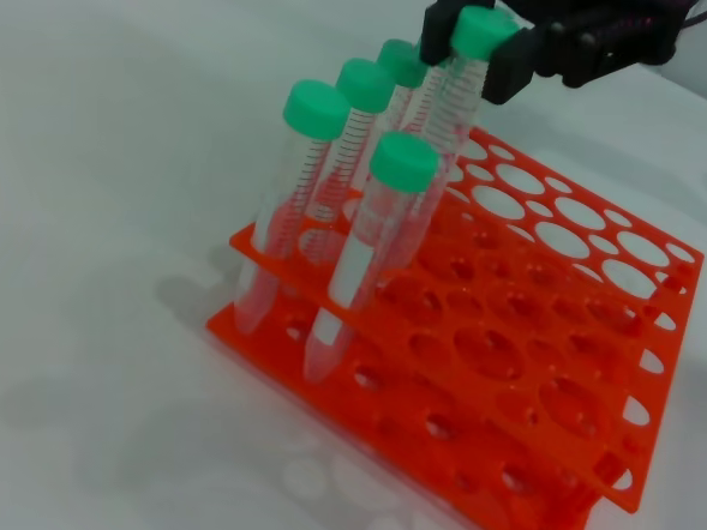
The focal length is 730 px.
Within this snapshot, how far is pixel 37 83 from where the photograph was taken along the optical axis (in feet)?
1.298

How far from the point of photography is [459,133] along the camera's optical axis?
0.286m

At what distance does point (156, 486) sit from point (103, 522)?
21 millimetres

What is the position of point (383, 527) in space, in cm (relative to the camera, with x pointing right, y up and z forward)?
(1.1, -9.3, 26.0)

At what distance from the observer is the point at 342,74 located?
0.262 m

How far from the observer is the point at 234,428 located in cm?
27.0

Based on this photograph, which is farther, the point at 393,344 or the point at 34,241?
the point at 34,241

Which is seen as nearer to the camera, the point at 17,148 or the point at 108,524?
the point at 108,524

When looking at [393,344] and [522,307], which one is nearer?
[393,344]

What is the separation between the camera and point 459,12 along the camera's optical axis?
0.856 ft

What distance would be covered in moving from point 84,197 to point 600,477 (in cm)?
24.8

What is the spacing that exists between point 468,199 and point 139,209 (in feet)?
0.571

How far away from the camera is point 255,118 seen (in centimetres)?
44.8

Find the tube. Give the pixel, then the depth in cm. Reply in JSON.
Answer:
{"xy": [450, 114], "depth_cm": 28.1}

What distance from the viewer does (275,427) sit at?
0.907 ft

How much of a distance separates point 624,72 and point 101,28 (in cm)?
55.8

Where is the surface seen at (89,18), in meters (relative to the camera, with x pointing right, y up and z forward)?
(-0.168, 0.157, 0.471)

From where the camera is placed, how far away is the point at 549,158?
55.7cm
